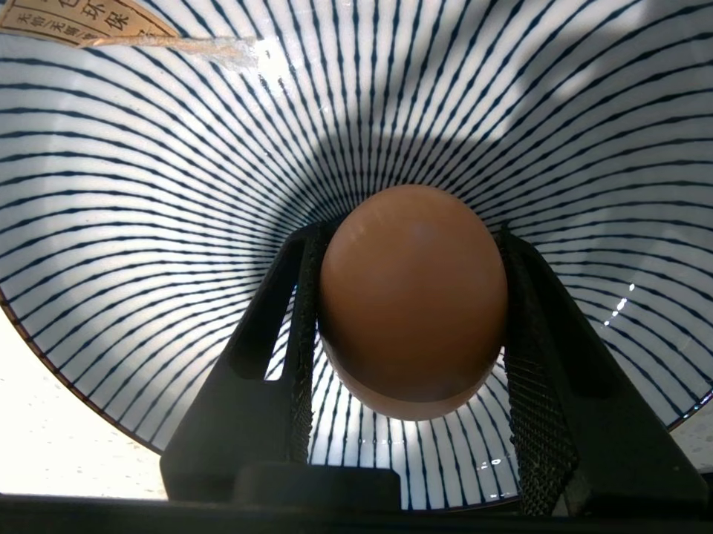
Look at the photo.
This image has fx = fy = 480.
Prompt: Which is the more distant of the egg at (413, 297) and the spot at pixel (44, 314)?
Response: The spot at pixel (44, 314).

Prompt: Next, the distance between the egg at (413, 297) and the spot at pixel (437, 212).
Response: About 0.8 in.

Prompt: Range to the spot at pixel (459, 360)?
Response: About 4.0 in.

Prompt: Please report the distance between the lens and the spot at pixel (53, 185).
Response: About 4.5 in.

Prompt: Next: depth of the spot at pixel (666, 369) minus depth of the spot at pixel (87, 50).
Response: About 1.0 in.

